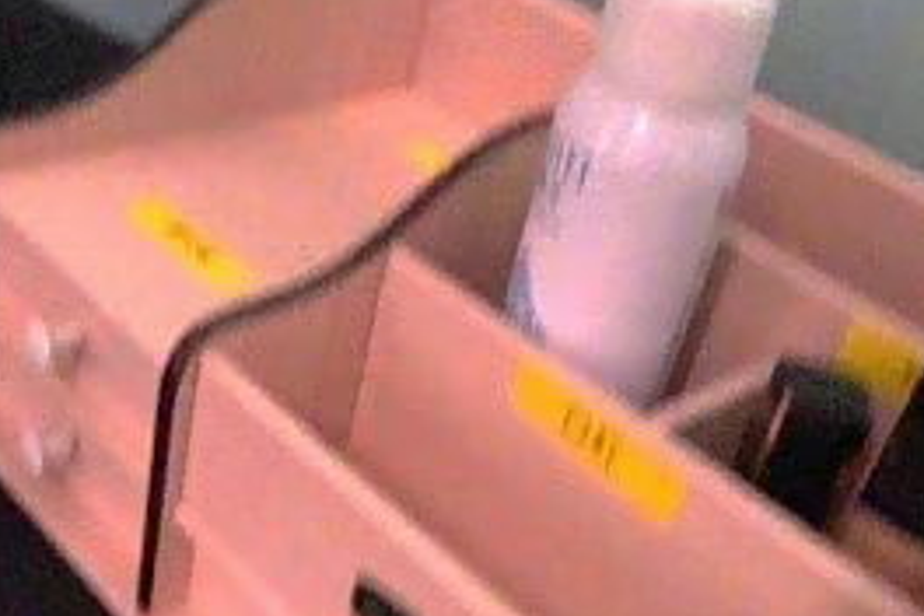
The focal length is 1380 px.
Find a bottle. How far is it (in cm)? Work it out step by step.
Location: (652, 134)
Endpoints: (553, 133), (729, 191)
Size in pixels = √((729 - 553)² + (191 - 133)²) = 185 px
Physical size ≈ 4.1 cm
Distance from the camera = focal length · physical size / size in pixels = 1380 · 4.1 / 185 = 30.6 cm
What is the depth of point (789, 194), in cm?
38.1
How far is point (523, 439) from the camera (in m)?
0.33
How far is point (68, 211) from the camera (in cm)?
38.4
